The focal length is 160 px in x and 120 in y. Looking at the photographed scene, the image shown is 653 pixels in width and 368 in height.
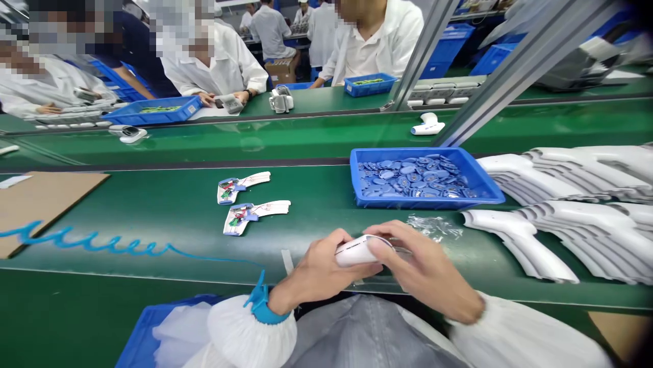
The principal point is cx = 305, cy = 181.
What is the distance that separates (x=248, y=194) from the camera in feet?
1.354

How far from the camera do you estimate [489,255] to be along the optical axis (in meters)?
0.279

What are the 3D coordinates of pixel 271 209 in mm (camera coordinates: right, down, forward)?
(-77, 85, 365)

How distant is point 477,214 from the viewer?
29.6 cm

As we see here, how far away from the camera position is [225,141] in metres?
1.079

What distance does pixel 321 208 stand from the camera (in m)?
0.368

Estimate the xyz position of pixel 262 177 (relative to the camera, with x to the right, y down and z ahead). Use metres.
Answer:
(-0.116, -0.015, 0.440)

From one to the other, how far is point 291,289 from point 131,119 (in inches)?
41.96

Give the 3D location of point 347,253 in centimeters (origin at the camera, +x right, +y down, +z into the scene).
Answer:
(6.1, 13.7, 22.9)

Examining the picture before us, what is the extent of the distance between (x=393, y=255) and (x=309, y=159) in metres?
0.387

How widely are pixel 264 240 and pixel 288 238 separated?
0.169 ft

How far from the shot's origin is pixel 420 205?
328 millimetres

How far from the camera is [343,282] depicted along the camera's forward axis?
203 millimetres

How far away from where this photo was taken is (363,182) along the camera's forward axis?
0.387m

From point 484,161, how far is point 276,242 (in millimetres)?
492

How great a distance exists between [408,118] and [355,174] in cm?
49.2

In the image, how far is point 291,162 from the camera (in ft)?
1.600
